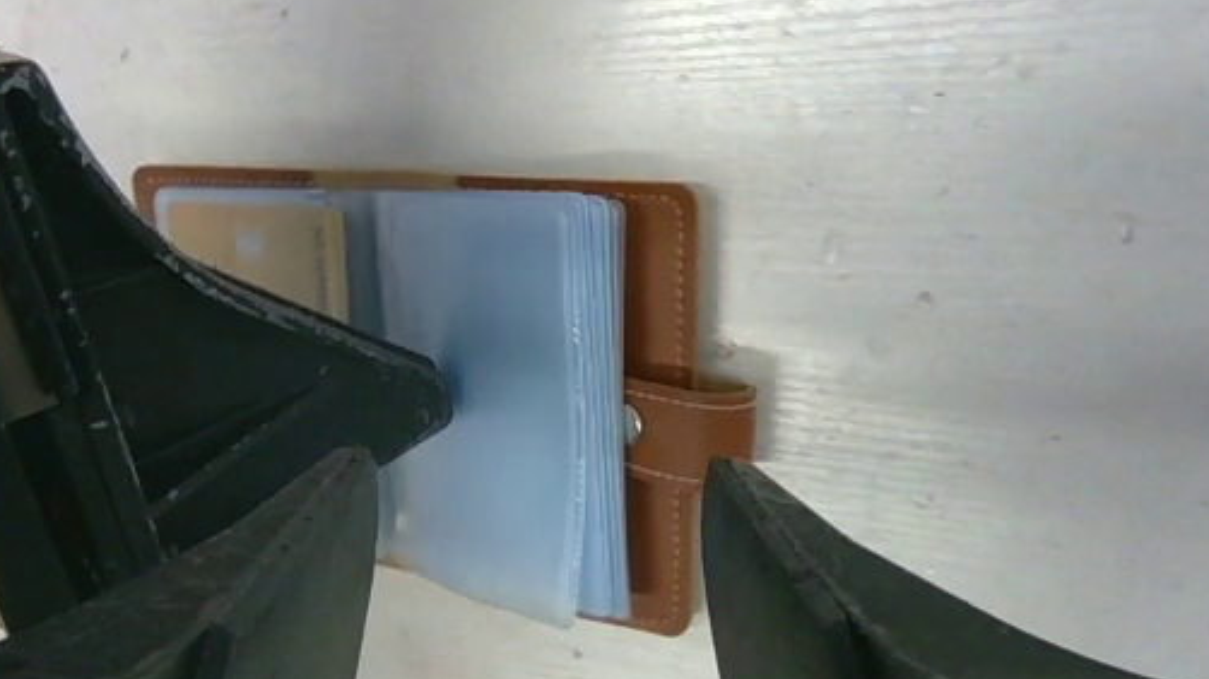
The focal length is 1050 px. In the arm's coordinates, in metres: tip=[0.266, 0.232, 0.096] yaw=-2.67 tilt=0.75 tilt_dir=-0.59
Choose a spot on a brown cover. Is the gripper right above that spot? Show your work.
Brown cover: at (694, 408)
Going straight down, the gripper lands at: (712, 339)
Error right in the picture ≈ 0.000 m
Error up in the picture ≈ -0.013 m
Picture right, in the arm's axes = (cos(yaw), sin(yaw)) = (cos(-2.67), sin(-2.67)) = (-0.891, -0.454)
Picture up, in the arm's axes = (-sin(yaw), cos(yaw)) = (0.454, -0.891)
Move = error right × picture right + error up × picture up = 0.000 × (-0.891, -0.454) + (-0.013) × (0.454, -0.891) = (-0.006, 0.012) m
Goal = tip + move = (0.266, 0.232) + (-0.006, 0.012) = (0.260, 0.244) m
Length of the move = √((-0.006)² + 0.012²) = 0.013 m
Lined up (within 0.02 m)? 0.013 < 0.02, so yes
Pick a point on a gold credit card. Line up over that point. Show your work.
Gold credit card: at (268, 244)
Going straight down, the gripper lands at: (712, 339)
Error right in the picture ≈ -0.111 m
Error up in the picture ≈ 0.016 m
Picture right, in the arm's axes = (cos(yaw), sin(yaw)) = (cos(-2.67), sin(-2.67)) = (-0.891, -0.454)
Picture up, in the arm's axes = (-sin(yaw), cos(yaw)) = (0.454, -0.891)
Move = error right × picture right + error up × picture up = -0.111 × (-0.891, -0.454) + 0.016 × (0.454, -0.891) = (0.106, 0.036) m
Goal = tip + move = (0.266, 0.232) + (0.106, 0.036) = (0.372, 0.268) m
Length of the move = √(0.106² + 0.036²) = 0.112 m
Lined up before moving (within 0.02 m)? 0.112 ≥ 0.02, so no
